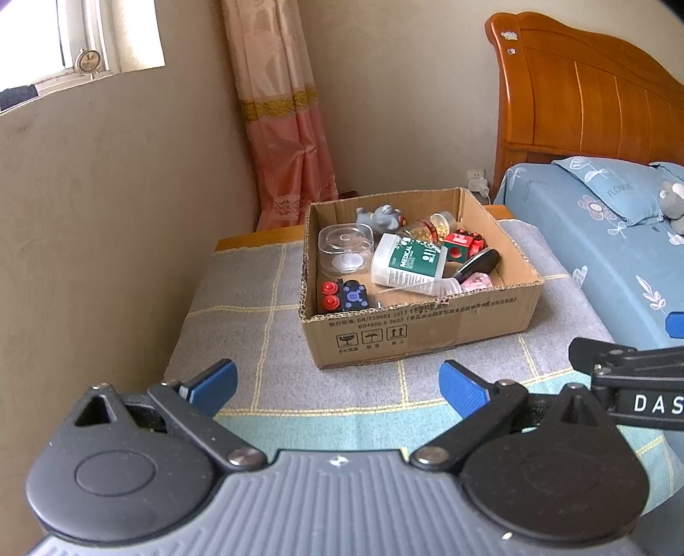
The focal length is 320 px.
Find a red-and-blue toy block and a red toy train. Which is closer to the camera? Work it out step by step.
Red-and-blue toy block: at (343, 295), depth ≈ 34.8 cm
Red toy train: at (463, 245), depth ≈ 38.5 cm
Compare the depths: 34.8 < 38.5
Closer: red-and-blue toy block
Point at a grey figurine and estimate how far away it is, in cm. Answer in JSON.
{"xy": [382, 217], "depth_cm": 42.2}
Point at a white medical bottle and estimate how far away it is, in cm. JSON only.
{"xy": [406, 264], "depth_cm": 35.2}
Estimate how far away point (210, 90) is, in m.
0.624
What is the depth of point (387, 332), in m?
0.299
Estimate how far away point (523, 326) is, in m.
0.317
